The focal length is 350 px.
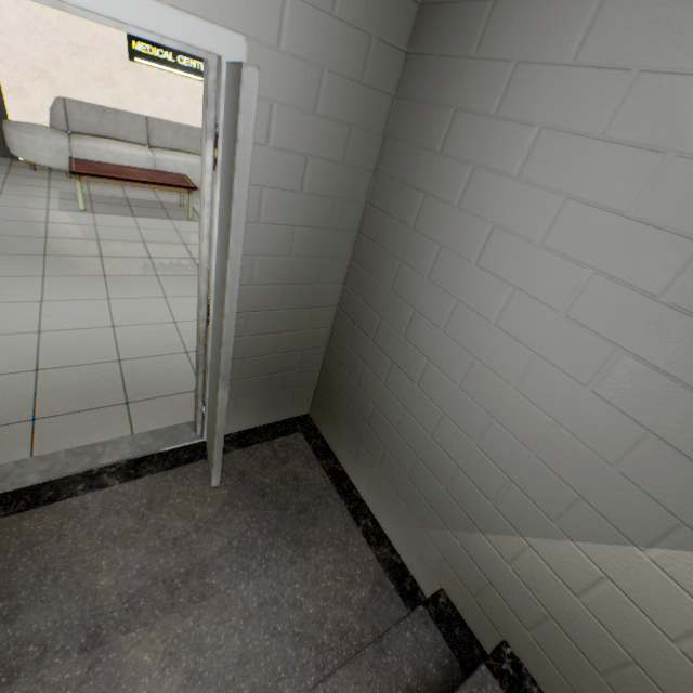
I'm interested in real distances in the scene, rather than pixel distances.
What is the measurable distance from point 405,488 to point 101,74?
26.8 feet

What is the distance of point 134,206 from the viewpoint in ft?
18.4

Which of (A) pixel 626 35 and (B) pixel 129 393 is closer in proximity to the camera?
(A) pixel 626 35

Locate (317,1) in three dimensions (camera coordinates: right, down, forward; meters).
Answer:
(-0.11, -1.30, 1.30)

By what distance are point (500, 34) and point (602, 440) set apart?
1.45 metres

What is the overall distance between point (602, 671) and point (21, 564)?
242 cm

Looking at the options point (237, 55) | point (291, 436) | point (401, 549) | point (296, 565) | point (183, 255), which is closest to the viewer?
point (237, 55)

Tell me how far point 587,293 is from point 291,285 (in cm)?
142

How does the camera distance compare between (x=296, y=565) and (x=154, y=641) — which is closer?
(x=154, y=641)

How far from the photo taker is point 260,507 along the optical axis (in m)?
2.09

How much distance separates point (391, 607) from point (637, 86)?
2342mm

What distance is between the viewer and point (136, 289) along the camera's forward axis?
366 centimetres

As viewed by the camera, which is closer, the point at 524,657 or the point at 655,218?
the point at 655,218

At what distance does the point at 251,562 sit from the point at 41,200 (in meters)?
5.80

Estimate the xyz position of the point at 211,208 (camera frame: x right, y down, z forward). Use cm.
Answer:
(-61, -63, 158)

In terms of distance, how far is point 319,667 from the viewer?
5.12 ft

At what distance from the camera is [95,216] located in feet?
16.1

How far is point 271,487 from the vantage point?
7.25 feet

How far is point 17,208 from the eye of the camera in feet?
14.7

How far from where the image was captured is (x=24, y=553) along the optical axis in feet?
5.32

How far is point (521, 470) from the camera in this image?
1370 millimetres

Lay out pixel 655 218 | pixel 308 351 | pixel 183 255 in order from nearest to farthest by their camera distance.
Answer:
pixel 655 218
pixel 308 351
pixel 183 255

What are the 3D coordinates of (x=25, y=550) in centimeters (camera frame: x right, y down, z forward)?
(-151, 96, 163)
